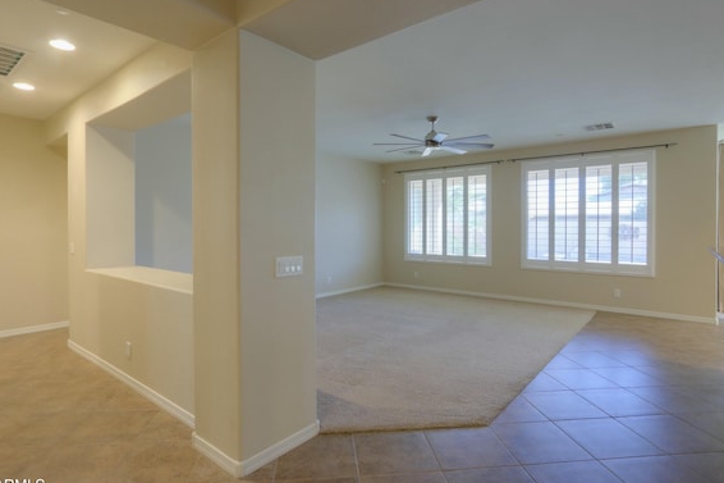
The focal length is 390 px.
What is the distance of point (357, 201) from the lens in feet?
26.3

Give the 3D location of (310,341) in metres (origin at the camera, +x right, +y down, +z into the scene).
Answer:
(-0.33, 0.64, 2.47)

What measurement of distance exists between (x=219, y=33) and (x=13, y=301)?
480cm

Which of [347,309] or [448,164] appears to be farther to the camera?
[448,164]

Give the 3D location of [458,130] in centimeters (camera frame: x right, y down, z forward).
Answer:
(139, -160, 552)

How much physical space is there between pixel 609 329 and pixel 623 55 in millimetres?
3441

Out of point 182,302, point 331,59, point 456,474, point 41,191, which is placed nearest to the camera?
point 456,474

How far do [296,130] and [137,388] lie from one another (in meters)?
2.52

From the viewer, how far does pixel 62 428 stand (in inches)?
103

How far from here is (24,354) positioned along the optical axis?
4089 mm

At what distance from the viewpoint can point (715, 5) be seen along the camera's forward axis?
237 centimetres

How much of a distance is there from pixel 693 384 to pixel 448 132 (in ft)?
13.1

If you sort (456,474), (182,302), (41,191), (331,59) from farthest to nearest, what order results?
(41,191) → (331,59) → (182,302) → (456,474)

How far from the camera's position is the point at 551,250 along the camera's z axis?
257 inches

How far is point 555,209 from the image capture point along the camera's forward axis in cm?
643

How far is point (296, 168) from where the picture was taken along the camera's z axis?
2.33 metres

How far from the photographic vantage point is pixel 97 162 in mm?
3949

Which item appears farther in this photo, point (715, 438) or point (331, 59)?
point (331, 59)

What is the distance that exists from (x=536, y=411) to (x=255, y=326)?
214cm

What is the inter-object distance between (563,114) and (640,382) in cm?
312

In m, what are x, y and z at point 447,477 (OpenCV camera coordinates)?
(0.46, 1.28, 2.11)

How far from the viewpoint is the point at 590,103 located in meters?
4.30

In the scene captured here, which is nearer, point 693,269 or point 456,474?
point 456,474
